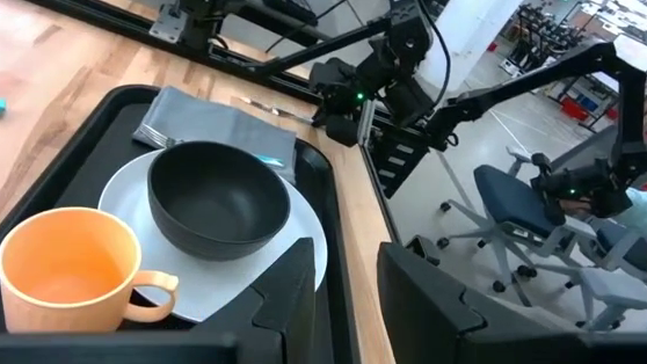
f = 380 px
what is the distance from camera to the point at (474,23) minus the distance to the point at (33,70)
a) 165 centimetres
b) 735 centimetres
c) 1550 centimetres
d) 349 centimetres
d) 349 centimetres
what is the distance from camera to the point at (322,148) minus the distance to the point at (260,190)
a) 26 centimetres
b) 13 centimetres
a) 26 centimetres
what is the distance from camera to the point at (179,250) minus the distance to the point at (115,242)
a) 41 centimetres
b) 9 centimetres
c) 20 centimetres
b) 9 centimetres
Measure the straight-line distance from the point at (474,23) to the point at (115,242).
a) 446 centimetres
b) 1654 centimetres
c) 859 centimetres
a) 446 centimetres
